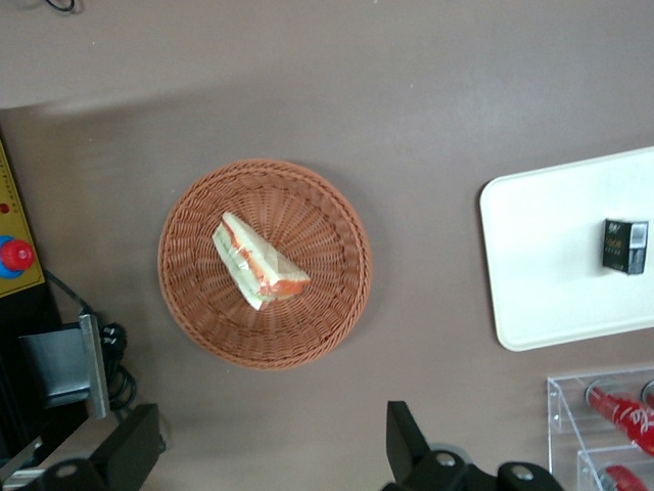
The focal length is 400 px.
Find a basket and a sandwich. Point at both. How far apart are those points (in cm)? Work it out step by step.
Basket: at (337, 307), depth ≈ 57.7 cm
Sandwich: at (258, 262), depth ≈ 48.9 cm
Offset in the image plane ≈ 12.1 cm
Depth offset = 57.7 − 48.9 = 8.8 cm
Distance = √(offset in the image plane² + depth offset²) = √(12.1² + 8.8²) = 15.0 cm
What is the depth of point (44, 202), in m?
0.59
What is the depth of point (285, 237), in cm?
57.3
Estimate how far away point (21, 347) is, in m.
0.53
